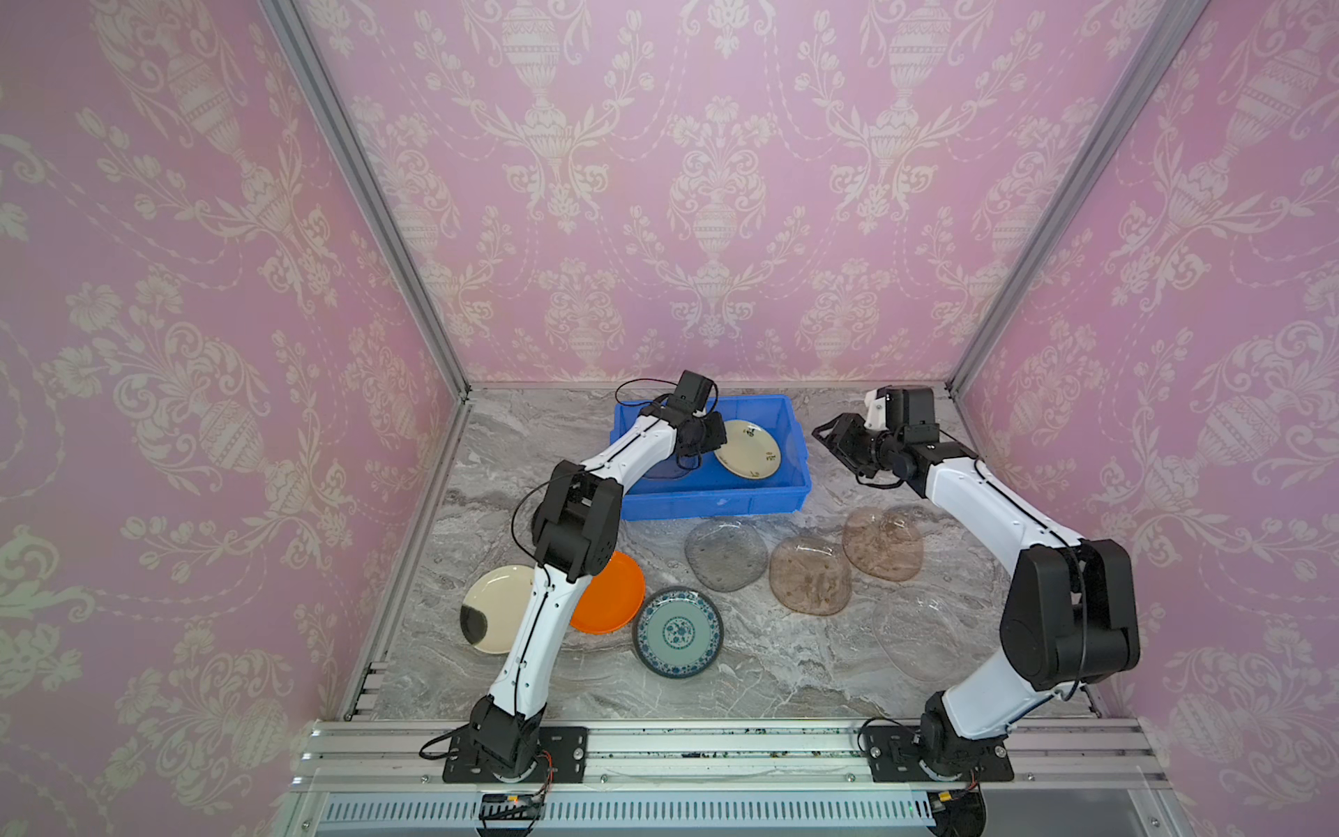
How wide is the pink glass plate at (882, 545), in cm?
14.3
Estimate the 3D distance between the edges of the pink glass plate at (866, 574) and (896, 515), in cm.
13.6
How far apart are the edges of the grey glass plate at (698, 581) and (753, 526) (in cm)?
15.0
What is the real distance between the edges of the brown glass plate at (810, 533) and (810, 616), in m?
0.153
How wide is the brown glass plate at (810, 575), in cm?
15.4
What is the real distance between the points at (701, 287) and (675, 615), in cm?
63.9
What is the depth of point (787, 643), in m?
0.859
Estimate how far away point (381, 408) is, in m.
0.966
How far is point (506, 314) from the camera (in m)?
1.124
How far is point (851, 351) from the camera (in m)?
1.199
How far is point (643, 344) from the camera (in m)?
1.181
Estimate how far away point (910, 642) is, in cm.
86.0
